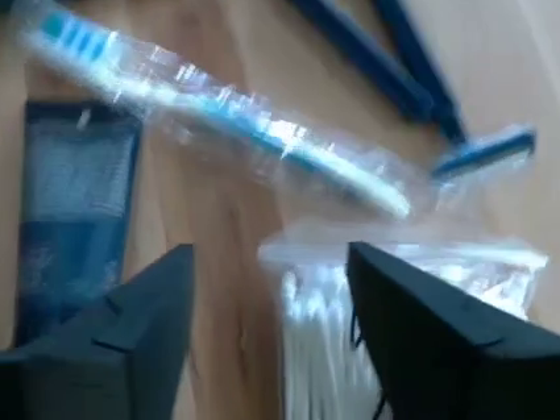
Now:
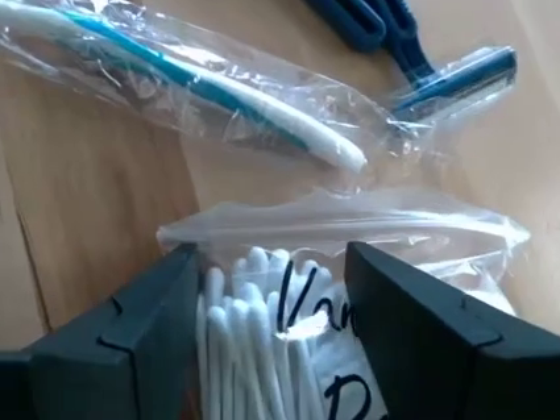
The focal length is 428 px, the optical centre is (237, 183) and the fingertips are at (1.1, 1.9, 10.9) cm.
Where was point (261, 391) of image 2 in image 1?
[321, 376]
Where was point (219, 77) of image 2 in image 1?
[302, 148]
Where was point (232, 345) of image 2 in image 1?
[300, 336]
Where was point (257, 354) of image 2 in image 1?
[319, 346]
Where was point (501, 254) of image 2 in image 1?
[524, 275]
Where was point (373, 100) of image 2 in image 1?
[418, 166]
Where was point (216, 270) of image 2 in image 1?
[291, 279]
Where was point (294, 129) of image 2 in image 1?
[354, 185]
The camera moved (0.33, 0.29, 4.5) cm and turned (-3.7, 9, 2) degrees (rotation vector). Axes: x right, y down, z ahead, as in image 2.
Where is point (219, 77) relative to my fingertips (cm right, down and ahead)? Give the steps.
Match in image 1: (302, 148)
Lens distortion: small
With the camera's turn undone = (302, 148) rotated by (3.7, -9, -2) degrees = (233, 119)
Disparity in y = 119 - 77 = 42 px
Pixels from centre = 119 - 183 = -64 px
Depth = (focal length * move down - pixels from centre * move ahead) / disparity = (428 * 0.29 - (-64) * 4.5) / 42 = (124.12 - (-288)) / 42 = 412.12 / 42 = 9.8 cm
Right of the camera = (x - centre x) * depth / focal length = (219 - 237) * 9.8 / 428 = -0.4 cm
Down from the camera = (y - centre y) * depth / focal length = (77 - 183) * 9.8 / 428 = -2.4 cm
From the fingertips = (right, down, depth) - fingertips = (-0.4, -2.4, 9.8) - (1.1, 1.9, 10.9) = (-1.5, -4.3, -1.1) cm
If I closed now, would that point be between the fingertips? no
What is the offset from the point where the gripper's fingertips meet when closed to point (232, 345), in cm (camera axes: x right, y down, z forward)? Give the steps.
Match in image 1: (300, 336)
Lens distortion: small
With the camera's turn undone = (300, 336) rotated by (3.7, -9, -2) degrees = (236, 303)
Disparity in y = 303 - 345 = -42 px
Pixels from centre = 303 - 183 = 120 px
Depth = (focal length * move down - pixels from centre * move ahead) / disparity = (428 * 0.29 - 120 * 4.5) / (-42) = (124.12 - 540) / (-42) = -415.88 / (-42) = 9.9 cm
Right of the camera = (x - centre x) * depth / focal length = (232 - 237) * 9.9 / 428 = -0.1 cm
Down from the camera = (y - centre y) * depth / focal length = (345 - 183) * 9.9 / 428 = 3.7 cm
From the fingertips = (right, down, depth) - fingertips = (-0.1, 3.7, 9.9) - (1.1, 1.9, 10.9) = (-1.2, 1.8, -1.0) cm
If I closed now, would that point be between the fingertips? maybe
